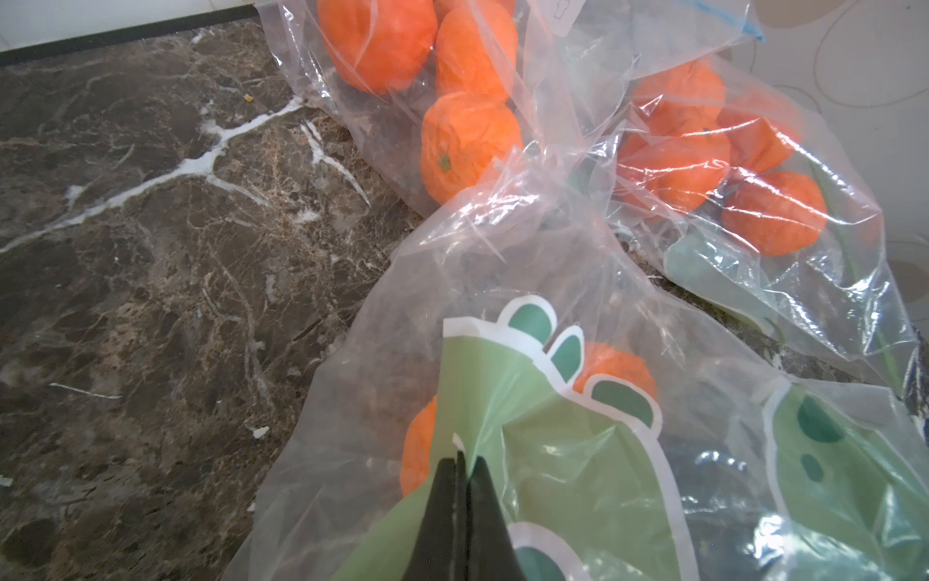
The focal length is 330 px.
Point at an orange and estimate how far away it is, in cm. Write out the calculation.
Pixel: (379, 59)
Opposite edges: (326, 47), (432, 47)
Size in pixels = 432 - 326 = 106 px
Actual size ≈ 6.2 cm
Distance = focal length × actual size / size in pixels = 330 × 6.2 / 106 = 19.3 cm
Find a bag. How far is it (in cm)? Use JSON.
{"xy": [743, 204], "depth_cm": 27.9}
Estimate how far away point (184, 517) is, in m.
0.15
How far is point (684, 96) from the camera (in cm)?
23.5
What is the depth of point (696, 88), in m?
0.24
